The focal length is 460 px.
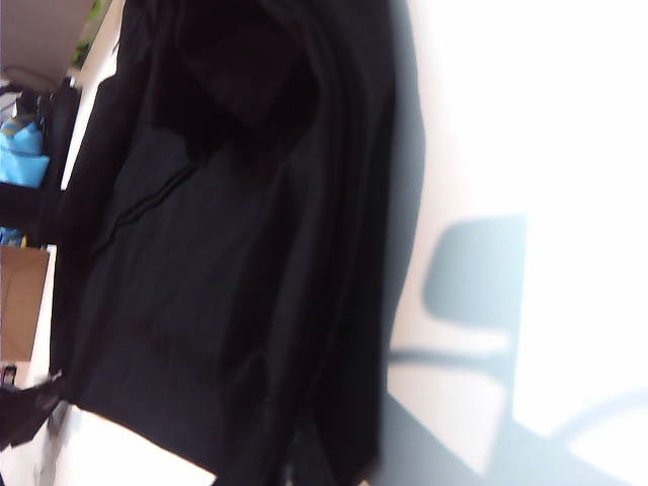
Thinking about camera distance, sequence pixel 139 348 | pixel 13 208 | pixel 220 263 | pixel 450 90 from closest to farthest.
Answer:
pixel 450 90
pixel 220 263
pixel 139 348
pixel 13 208

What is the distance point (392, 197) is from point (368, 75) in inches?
1.46

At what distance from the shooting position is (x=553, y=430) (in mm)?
88

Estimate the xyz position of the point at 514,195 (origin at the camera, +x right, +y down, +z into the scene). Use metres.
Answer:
(0.040, -0.010, 0.101)

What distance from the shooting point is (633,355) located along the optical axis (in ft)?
0.26

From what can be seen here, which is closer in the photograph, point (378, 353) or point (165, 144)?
point (378, 353)

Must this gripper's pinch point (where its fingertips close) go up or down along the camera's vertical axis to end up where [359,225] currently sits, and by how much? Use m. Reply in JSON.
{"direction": "up", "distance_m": 0.042}

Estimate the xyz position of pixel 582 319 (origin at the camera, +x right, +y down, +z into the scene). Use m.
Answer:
(0.047, 0.015, 0.087)

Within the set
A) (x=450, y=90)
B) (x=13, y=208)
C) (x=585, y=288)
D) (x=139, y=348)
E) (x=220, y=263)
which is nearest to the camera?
(x=585, y=288)

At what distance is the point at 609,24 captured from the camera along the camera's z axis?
0.297ft

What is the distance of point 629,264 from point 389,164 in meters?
0.07

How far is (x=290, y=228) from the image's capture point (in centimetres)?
15.9

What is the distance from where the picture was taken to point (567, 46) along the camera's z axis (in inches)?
3.79

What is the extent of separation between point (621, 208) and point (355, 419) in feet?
0.26

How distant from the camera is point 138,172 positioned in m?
0.34

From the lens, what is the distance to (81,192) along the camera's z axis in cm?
41.0

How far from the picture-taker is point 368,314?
12.7 centimetres

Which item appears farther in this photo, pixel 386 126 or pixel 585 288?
pixel 386 126

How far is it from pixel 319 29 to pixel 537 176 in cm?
8.2

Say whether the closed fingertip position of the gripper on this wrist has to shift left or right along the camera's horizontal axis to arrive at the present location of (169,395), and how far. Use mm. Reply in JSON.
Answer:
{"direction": "left", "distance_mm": 66}

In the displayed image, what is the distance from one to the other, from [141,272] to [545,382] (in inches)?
10.07

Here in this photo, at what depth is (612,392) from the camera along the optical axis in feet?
0.27

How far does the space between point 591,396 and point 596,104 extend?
0.181 ft

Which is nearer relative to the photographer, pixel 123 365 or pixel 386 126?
pixel 386 126

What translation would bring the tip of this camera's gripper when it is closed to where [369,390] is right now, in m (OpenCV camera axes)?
(0.019, 0.003, 0.027)

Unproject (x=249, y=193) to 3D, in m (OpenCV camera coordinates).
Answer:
(-0.033, -0.020, 0.188)

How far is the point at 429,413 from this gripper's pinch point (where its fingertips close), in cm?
3.7
